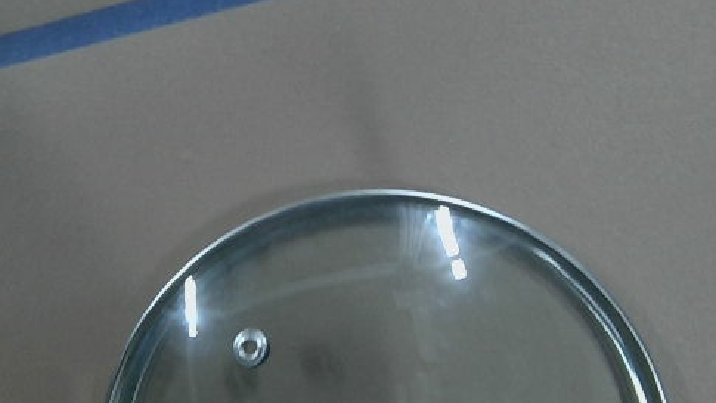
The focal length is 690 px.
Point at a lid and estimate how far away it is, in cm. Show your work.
Position in the image: (411, 310)
Opposite edges: (109, 401), (663, 401)
Size in pixels = 663 - 109 = 554 px
True size ≈ 17.0 cm
Depth = focal length · true size / size in pixels = 690 · 17.0 / 554 = 21.2 cm
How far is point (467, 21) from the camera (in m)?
0.206
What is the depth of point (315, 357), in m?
0.215
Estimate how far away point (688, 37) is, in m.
0.203
